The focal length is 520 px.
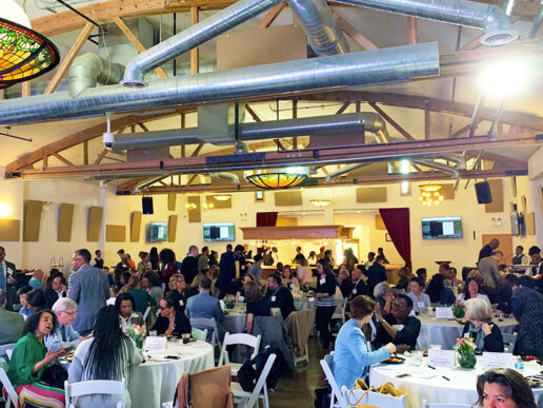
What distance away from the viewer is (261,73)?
193 inches

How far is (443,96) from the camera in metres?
8.64

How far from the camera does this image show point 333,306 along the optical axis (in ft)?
27.2

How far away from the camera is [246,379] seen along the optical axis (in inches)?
166

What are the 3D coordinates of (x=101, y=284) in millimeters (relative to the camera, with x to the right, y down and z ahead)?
(-1851, 871, 5554)

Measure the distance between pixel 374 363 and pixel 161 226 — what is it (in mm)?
14007

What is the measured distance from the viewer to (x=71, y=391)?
3161 millimetres

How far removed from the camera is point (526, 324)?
185 inches

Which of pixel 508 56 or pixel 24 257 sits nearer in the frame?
pixel 508 56

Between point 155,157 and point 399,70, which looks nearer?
point 399,70

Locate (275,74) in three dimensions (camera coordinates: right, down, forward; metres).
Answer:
(0.03, -1.21, 4.86)

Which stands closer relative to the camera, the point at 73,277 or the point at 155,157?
the point at 73,277

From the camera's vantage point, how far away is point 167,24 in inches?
311

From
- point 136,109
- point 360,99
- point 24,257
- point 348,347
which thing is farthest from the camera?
point 24,257

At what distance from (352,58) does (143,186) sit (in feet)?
34.8

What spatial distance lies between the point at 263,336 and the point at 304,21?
3.60 m

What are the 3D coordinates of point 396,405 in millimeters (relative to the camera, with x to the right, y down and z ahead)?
(694, 1123, 2936)

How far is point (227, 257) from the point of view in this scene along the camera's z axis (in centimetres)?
998

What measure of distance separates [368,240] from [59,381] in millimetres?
14568

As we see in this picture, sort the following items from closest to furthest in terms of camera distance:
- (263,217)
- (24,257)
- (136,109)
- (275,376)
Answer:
(275,376)
(136,109)
(24,257)
(263,217)

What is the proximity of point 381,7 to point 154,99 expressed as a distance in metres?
2.45

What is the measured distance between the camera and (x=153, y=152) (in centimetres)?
1020

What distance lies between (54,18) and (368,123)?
487 cm
